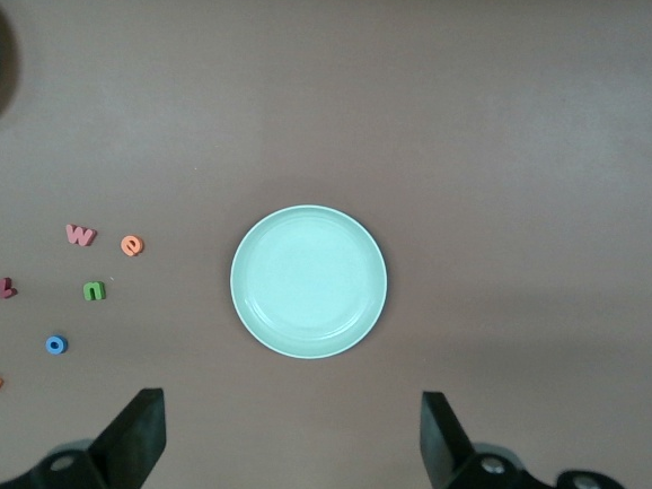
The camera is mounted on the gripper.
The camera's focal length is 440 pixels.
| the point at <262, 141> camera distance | 0.556 metres |
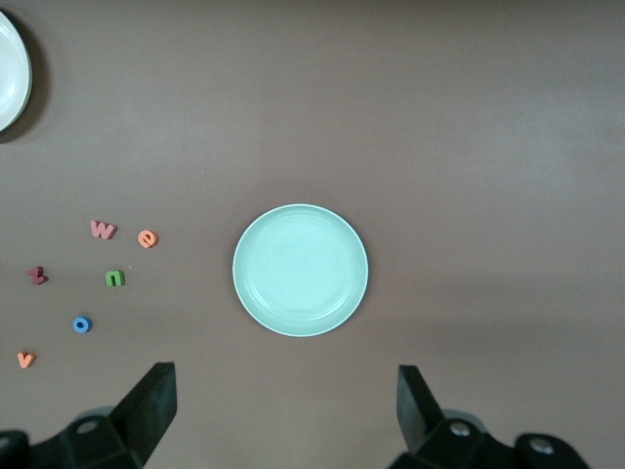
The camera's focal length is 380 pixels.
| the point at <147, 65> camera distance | 0.549 metres |
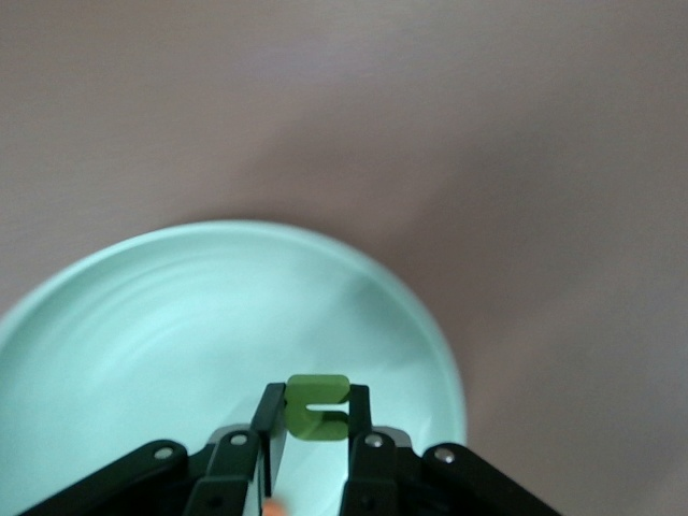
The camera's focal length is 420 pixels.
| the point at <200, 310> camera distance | 0.176 metres |
